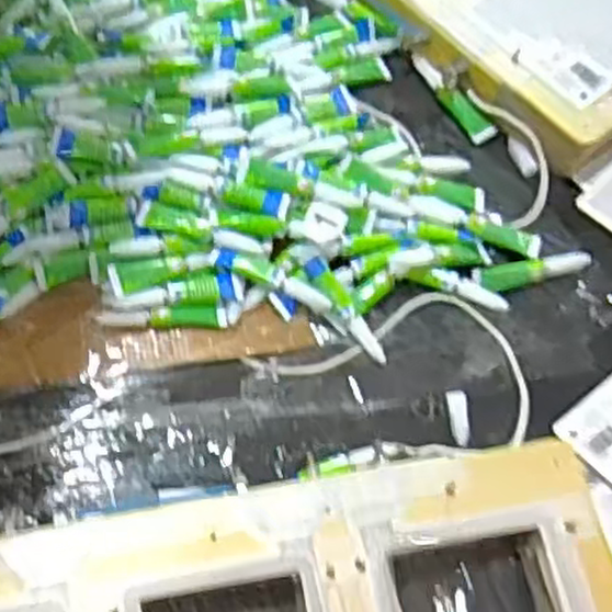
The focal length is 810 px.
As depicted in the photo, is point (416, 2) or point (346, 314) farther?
point (416, 2)

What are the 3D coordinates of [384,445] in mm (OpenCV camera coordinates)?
(46, 85, 494)

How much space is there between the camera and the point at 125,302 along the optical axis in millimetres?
501

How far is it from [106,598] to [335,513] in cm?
13.4

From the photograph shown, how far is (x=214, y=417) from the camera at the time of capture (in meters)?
0.501

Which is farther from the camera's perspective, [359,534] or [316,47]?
[316,47]

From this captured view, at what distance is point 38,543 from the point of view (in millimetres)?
420

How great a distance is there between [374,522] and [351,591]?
0.132 ft

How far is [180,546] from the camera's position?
0.430 meters

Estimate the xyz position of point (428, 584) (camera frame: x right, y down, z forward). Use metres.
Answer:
(0.065, 0.152, 0.444)

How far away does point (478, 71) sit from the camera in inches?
23.91

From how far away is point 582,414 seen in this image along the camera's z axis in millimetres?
531

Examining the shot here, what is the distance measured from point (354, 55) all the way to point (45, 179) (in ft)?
0.816

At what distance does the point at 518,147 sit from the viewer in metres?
0.610

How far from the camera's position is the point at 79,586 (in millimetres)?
410

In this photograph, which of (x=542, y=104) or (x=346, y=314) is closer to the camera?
(x=346, y=314)

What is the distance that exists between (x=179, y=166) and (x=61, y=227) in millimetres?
87

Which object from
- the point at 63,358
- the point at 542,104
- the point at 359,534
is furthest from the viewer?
the point at 542,104

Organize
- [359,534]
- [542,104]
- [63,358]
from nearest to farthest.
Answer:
[359,534]
[63,358]
[542,104]

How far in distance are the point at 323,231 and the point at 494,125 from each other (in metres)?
0.164

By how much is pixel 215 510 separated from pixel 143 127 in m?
0.259

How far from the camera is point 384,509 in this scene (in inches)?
17.89

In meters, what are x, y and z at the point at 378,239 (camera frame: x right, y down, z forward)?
(0.045, -0.042, 0.549)
